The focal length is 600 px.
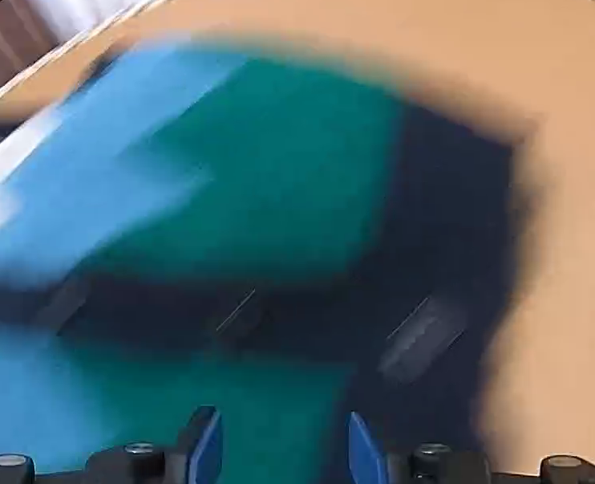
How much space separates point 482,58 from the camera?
34.9 cm

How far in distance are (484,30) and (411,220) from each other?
0.174m

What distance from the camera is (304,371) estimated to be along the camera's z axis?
243 mm

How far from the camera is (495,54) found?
346mm

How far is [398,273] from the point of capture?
10.25 inches

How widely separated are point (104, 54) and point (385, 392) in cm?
47.0

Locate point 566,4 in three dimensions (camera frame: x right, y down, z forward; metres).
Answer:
(0.182, -0.166, 0.359)

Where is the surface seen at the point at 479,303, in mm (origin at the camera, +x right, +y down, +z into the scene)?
(74, 24, 236)

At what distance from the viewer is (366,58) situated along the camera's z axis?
389 mm

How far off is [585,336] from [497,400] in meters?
0.043

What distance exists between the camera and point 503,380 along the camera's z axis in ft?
0.689

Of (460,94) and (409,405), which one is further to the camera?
(460,94)

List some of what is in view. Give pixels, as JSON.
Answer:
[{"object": "cardigan", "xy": [227, 209]}]

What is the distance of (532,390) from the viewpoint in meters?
0.203

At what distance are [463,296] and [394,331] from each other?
3.2 centimetres

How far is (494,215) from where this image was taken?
0.263m

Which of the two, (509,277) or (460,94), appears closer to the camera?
(509,277)
